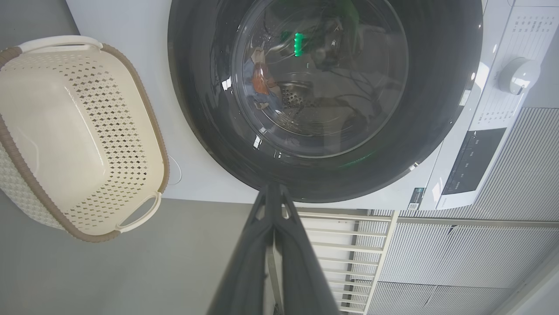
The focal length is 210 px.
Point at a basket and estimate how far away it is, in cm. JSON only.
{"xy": [84, 163], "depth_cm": 42.6}
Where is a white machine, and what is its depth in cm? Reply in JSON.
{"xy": [441, 185], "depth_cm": 43.5}
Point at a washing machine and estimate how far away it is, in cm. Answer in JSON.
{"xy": [346, 99], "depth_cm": 38.7}
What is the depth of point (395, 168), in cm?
38.5
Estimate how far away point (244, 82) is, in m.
0.416
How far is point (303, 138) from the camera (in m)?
0.436
